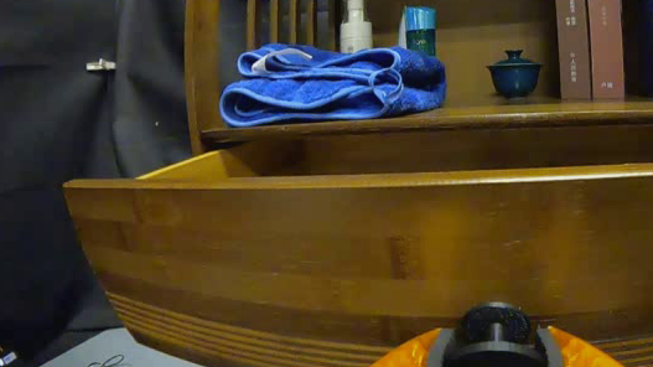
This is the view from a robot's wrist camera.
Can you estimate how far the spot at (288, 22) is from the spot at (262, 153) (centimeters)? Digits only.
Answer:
22.9
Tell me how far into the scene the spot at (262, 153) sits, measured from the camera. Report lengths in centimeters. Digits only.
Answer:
41.1
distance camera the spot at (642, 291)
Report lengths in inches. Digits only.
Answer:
4.8
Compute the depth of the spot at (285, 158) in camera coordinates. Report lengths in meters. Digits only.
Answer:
0.437
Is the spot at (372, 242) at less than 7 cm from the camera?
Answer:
nope
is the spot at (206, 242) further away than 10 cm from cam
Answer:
yep
